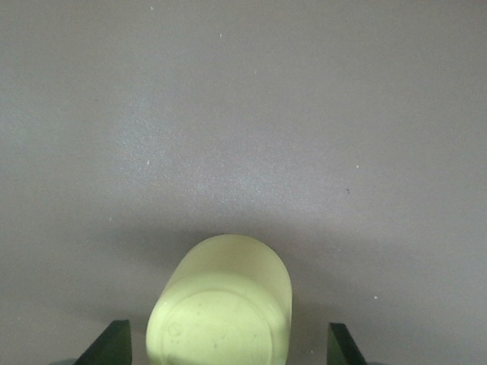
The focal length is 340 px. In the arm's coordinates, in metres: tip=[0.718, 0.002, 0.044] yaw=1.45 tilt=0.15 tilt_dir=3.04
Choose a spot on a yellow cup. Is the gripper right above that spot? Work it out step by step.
Yellow cup: at (221, 324)
Going straight down, the gripper lands at: (232, 331)
Gap right in the picture: about -0.001 m
Gap up in the picture: about 0.016 m
Picture right, in the arm's axes = (cos(yaw), sin(yaw)) = (cos(1.45), sin(1.45)) = (0.121, 0.993)
Picture up, in the arm's axes = (-sin(yaw), cos(yaw)) = (-0.993, 0.121)
Move = gap right * picture right + gap up * picture up = -0.001 * (0.121, 0.993) + 0.016 * (-0.993, 0.121) = (-0.016, 0.001) m
New position = tip + move = (0.718, 0.002) + (-0.016, 0.001) = (0.702, 0.003) m
Distance to move = sqrt((-0.016)^2 + 0.001^2) = 0.016 m
Lined up (within 0.02 m)? 0.016 < 0.02, so yes
